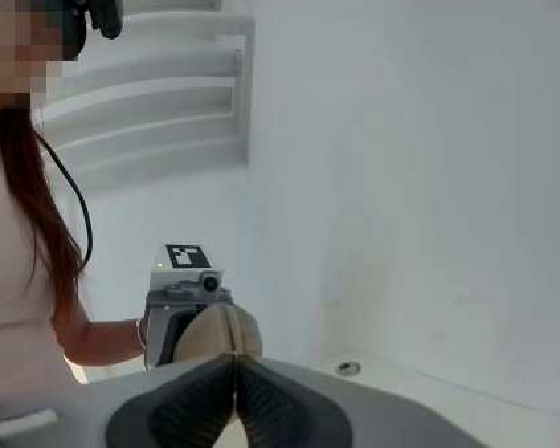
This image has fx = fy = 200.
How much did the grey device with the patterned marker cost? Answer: Can't tell from the photo
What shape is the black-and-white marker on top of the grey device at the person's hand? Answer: Roughly square
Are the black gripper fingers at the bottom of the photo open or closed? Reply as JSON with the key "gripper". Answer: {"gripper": "closed"}
Now find how far the surface at (328, 297) is from the spot at (216, 329). Use centimeters. Digits only. Answer: 58.7
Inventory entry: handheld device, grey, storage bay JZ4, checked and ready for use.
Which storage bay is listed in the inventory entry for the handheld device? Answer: The listed storage bay is JZ4.
